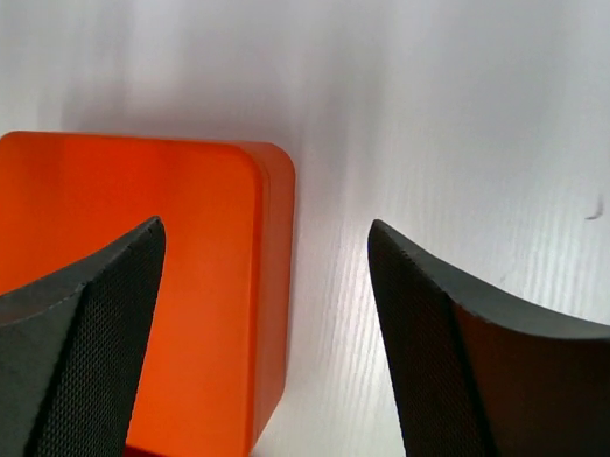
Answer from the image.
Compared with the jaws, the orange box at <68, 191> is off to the left.
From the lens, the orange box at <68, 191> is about 26.0 cm away.
